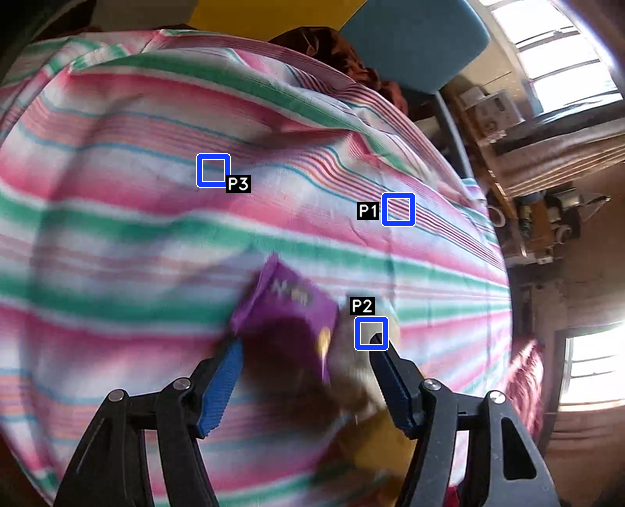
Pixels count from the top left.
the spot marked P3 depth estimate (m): 0.131
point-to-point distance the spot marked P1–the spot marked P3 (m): 0.183
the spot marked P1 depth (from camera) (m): 0.232
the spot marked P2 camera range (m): 0.135
